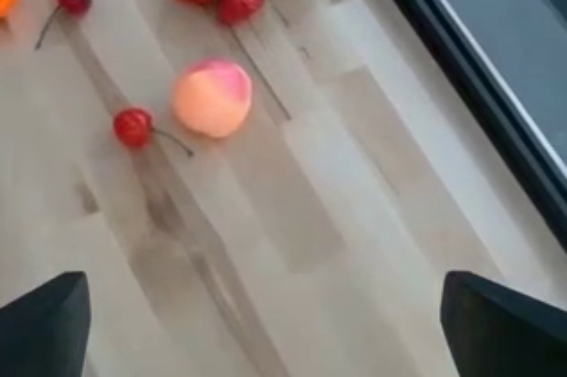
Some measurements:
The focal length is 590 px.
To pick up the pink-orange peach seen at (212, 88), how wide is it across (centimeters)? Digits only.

4.8

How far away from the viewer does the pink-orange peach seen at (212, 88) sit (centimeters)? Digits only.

36.0

